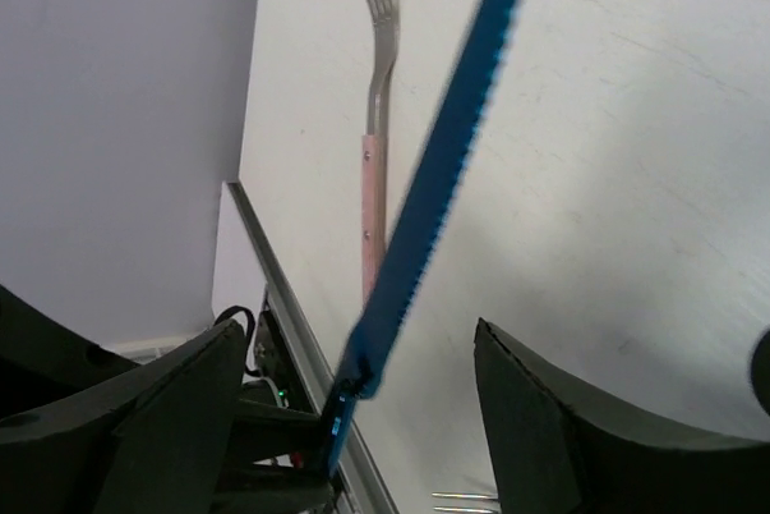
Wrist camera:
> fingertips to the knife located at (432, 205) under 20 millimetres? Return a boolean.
False
